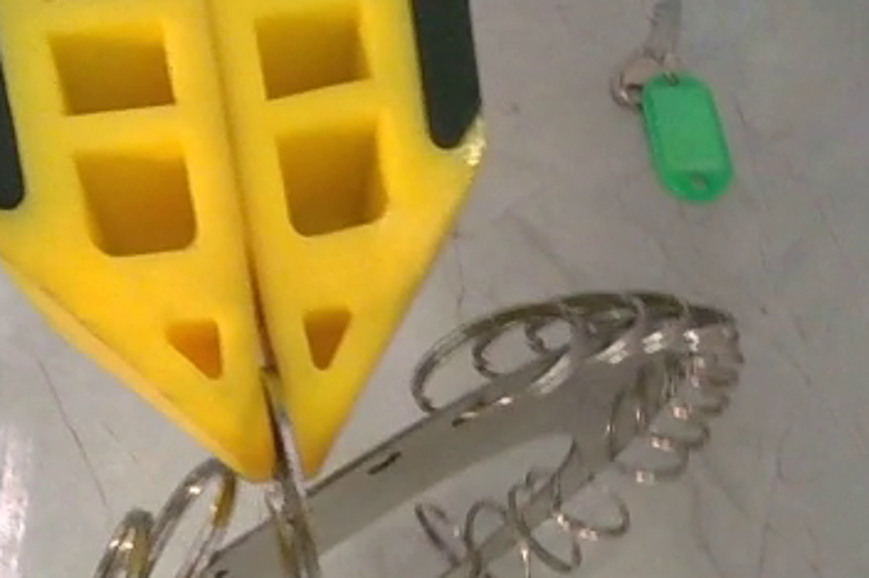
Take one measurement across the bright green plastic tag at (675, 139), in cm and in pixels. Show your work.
Physical size ≈ 2.2 cm
Endpoints: (651, 146), (721, 128)
Size in pixels = √((721 - 651)² + (146 - 128)²) = 72 px
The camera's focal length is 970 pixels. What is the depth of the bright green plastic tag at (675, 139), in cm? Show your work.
Depth = focal length × physical size / size in pixels = 970 × 2.2 / 72 = 29.6 cm
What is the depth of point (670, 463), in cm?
25.0
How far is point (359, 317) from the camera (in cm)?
9.5
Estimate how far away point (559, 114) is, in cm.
31.2
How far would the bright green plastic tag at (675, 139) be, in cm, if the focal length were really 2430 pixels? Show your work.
Depth = focal length × physical size / size in pixels = 2430 × 2.2 / 72 = 74.2 cm
